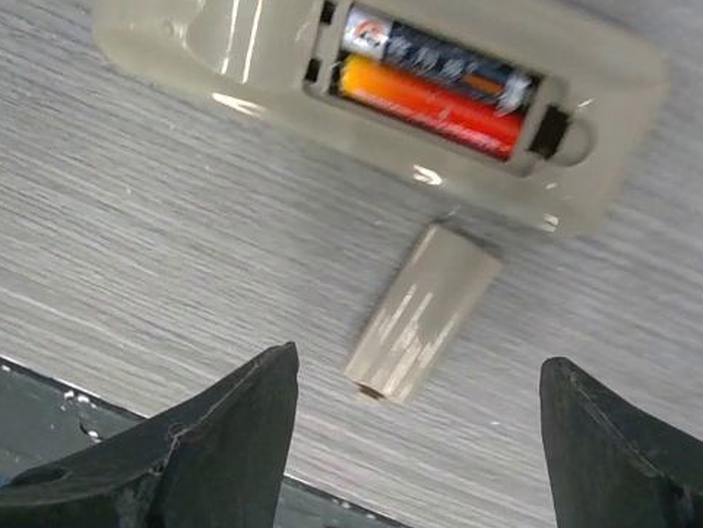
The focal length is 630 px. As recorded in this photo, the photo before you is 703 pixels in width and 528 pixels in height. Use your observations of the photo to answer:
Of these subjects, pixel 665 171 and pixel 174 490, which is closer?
pixel 174 490

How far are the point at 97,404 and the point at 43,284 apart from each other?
0.05 m

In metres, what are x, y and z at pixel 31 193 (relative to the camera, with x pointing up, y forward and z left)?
(0.021, 0.205, 0.096)

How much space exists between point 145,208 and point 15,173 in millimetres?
41

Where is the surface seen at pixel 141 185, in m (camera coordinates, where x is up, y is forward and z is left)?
(0.023, 0.195, 0.061)

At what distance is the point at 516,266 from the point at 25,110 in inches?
5.77

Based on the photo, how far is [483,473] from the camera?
210mm

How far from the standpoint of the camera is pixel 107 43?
0.16m

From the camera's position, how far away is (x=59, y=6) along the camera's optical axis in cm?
17.8

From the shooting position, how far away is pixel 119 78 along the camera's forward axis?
0.18m

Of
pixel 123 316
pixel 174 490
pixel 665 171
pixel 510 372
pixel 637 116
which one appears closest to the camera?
pixel 174 490

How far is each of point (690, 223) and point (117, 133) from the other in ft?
0.53

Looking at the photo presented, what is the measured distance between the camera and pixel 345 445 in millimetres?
218

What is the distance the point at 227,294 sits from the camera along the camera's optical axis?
0.668 feet

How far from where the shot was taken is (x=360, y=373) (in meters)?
0.20

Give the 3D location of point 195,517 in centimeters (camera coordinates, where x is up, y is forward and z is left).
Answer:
(-3.5, 8.9, 2.1)

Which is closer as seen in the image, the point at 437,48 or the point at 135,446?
the point at 135,446

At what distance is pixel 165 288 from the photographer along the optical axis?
20.8cm

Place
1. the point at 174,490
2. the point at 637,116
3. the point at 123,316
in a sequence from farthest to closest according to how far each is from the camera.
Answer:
the point at 123,316 > the point at 637,116 > the point at 174,490

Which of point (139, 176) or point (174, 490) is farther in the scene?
point (139, 176)

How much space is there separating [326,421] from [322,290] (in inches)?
1.98

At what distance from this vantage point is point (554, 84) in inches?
5.38

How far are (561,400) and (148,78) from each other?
12.3cm
